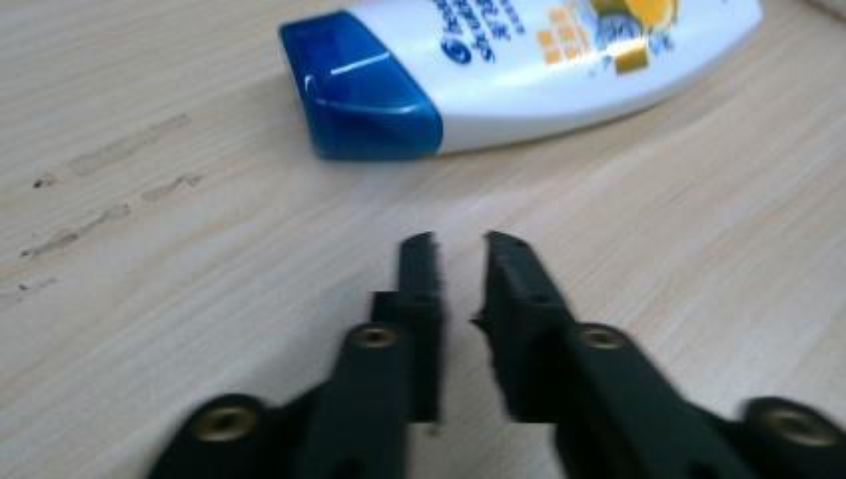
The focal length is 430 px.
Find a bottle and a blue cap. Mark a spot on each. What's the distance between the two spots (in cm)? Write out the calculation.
Bottle: pixel (429, 76), depth ~ 13.1 cm
Blue cap: pixel (372, 114), depth ~ 13.1 cm
Gap in the image plane ~ 2.1 cm
Depth gap = 13.1 - 13.1 = 0.0 cm
Distance = sqrt(gap in the image plane**2 + depth gap**2) = sqrt(2.1**2 + 0.0**2) = 2.1 cm
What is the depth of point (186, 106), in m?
0.156
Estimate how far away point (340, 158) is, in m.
0.144
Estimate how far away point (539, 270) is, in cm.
8.5
